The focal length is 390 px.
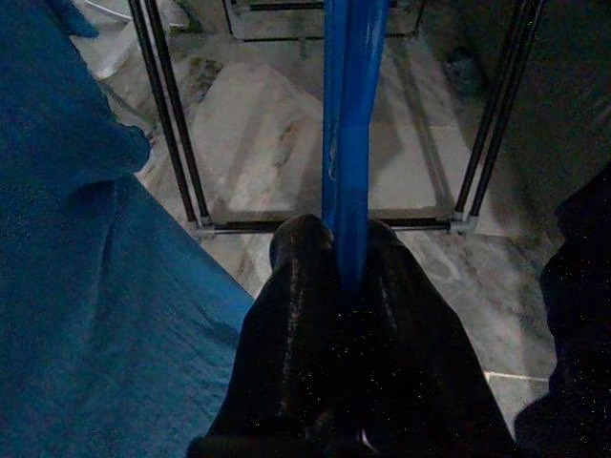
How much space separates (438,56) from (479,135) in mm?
450

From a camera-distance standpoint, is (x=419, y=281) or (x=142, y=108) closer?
(x=419, y=281)

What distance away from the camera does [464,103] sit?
992 mm

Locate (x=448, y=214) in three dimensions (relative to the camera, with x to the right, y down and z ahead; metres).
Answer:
(0.317, -0.024, 0.868)

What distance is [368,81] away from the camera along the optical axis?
60mm

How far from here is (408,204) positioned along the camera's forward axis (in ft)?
2.893

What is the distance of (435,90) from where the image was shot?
3.321ft

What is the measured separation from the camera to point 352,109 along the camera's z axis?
0.061 metres

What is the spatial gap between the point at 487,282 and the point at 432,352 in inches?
32.98

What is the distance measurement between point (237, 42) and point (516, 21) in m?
0.777

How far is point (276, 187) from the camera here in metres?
0.911

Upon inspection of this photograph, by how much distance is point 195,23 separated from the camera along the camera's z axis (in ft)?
3.726

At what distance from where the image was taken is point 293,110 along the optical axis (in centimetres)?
100.1

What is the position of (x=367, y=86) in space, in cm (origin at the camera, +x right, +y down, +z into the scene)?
(0.9, -2.2, 6.1)

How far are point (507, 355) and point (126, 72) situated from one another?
1161 millimetres

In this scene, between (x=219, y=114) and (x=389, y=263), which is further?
(x=219, y=114)

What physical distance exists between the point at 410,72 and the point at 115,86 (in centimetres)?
79.7

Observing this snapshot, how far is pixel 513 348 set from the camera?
2.474 ft

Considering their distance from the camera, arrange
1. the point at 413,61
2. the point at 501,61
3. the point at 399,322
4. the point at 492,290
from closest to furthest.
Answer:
the point at 399,322 → the point at 501,61 → the point at 492,290 → the point at 413,61

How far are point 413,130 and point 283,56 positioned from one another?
0.419 metres

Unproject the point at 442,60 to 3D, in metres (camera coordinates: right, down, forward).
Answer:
(0.369, -0.447, 1.052)

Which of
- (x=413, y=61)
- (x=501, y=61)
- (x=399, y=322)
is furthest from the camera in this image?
(x=413, y=61)

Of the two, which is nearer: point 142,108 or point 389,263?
point 389,263
